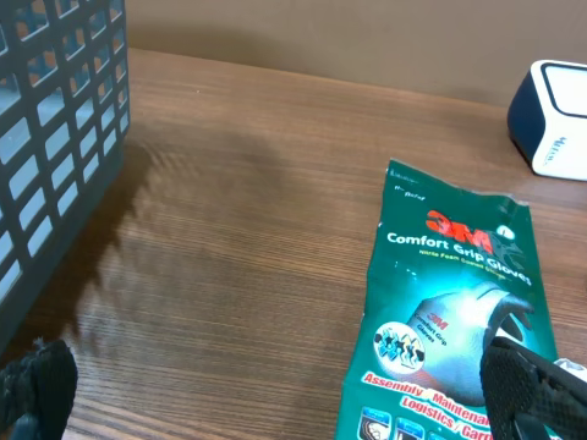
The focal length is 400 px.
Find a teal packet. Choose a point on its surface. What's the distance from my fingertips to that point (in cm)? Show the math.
Where the fingertips would meet: pixel (277, 361), depth ~ 9.5 cm
Teal packet: pixel (455, 287), depth ~ 27.6 cm
Forward = object depth - fingertip depth = 27.6 - 9.5 = 18.1 cm
Right of the fingertips ~ 12.3 cm
Down from the fingertips ~ 1.3 cm
Total distance = sqrt(forward**2 + right**2 + down**2) = sqrt(18.1**2 + 12.3**2 + 1.3**2) = 21.9 cm
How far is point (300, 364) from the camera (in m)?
0.252
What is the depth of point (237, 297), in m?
0.285
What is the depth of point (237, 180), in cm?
38.4
